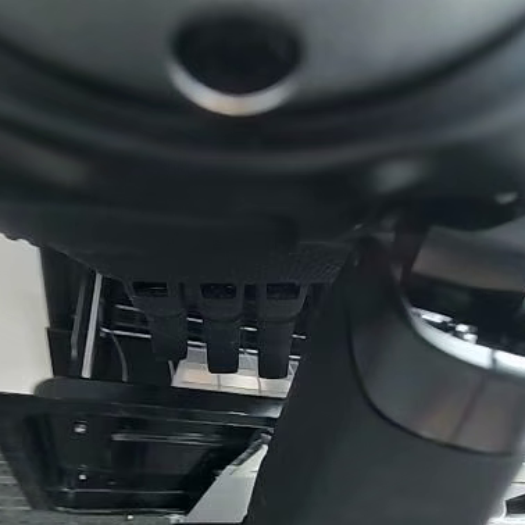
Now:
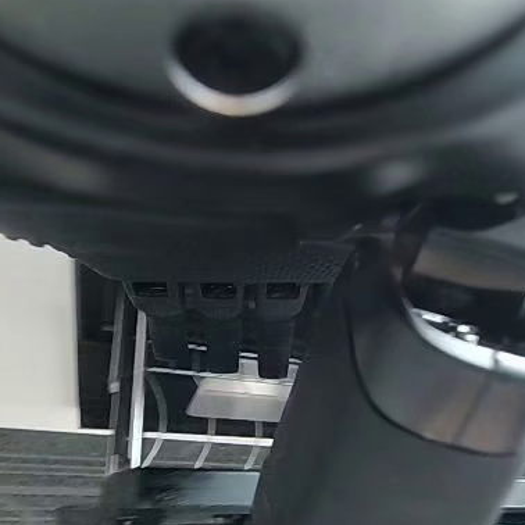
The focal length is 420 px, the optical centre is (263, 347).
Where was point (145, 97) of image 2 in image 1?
on the gripper
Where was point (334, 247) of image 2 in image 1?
on the gripper
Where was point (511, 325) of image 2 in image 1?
on the gripper
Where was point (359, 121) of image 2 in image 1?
on the gripper
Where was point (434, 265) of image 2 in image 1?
on the gripper
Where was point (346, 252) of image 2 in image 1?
on the gripper
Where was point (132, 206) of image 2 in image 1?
on the gripper
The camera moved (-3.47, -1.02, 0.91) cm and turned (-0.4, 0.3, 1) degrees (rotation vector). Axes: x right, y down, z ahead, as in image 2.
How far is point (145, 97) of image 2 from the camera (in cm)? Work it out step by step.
Same point in image 1: it moves with the camera, so can't triangulate
Depth by eye ≈ 5.1 cm
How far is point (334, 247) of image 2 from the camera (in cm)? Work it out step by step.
Same point in image 1: it moves with the camera, so can't triangulate
Depth by eye ≈ 7.0 cm
